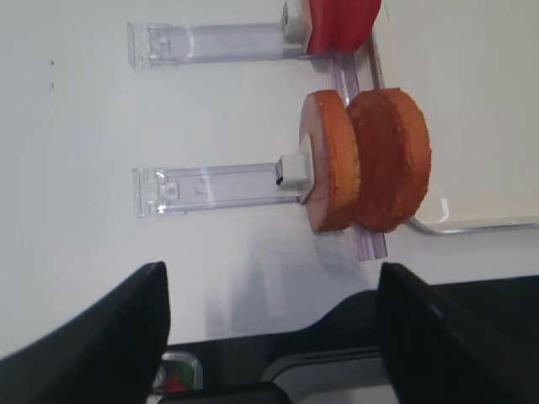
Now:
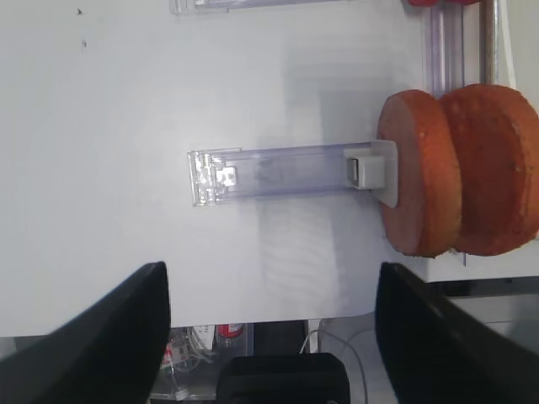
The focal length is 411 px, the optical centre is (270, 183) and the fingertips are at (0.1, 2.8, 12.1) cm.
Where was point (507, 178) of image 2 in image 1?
[393, 140]
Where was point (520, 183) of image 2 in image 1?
[403, 139]
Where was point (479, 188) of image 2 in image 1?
[375, 163]
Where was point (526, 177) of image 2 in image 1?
[406, 132]
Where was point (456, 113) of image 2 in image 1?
[356, 116]
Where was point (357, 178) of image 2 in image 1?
[282, 175]
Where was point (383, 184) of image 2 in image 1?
[304, 177]
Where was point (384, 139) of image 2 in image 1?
[302, 141]
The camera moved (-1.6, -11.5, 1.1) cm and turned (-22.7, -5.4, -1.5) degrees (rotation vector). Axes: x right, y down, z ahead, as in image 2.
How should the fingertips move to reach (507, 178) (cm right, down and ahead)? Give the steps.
In image 1: (393, 140)
Lens distortion: small
Without the rotation = (393, 140) rotated by (22.7, 5.4, 1.5) degrees = (461, -43)
Shift in y = -43 - 178 = -221 px
Pixels from centre = -43 - 183 = -226 px
Depth = (focal length * move down - pixels from centre * move ahead) / shift = (411 * (-11.5) - (-226) * 1.1) / (-221) = (-4726.5 - (-248.6)) / (-221) = -4477.9 / (-221) = 20.3 cm
Right of the camera = (x - centre x) * depth / focal length = (507 - 270) * 20.3 / 411 = 11.7 cm
Down from the camera = (y - centre y) * depth / focal length = (178 - 183) * 20.3 / 411 = -0.2 cm
From the fingertips = (right, down, depth) - fingertips = (11.7, -0.2, 20.3) - (0.1, 2.8, 12.1) = (11.6, -3.0, 8.2) cm
Is that point where the fingertips would close? no
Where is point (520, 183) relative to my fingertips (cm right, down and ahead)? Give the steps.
In image 1: (403, 139)
Lens distortion: small
Without the rotation = (403, 139) rotated by (22.7, 5.4, 1.5) degrees = (473, -44)
Shift in y = -44 - 183 = -227 px
Pixels from centre = -44 - 183 = -227 px
Depth = (focal length * move down - pixels from centre * move ahead) / shift = (411 * (-11.5) - (-227) * 1.1) / (-227) = (-4726.5 - (-249.7)) / (-227) = -4476.8 / (-227) = 19.7 cm
Right of the camera ≈ 11.8 cm
Down from the camera ≈ 0.0 cm
From the fingertips = (right, down, depth) - fingertips = (11.8, 0.0, 19.7) - (0.1, 2.8, 12.1) = (11.7, -2.8, 7.6) cm
Is that point where the fingertips would close? no
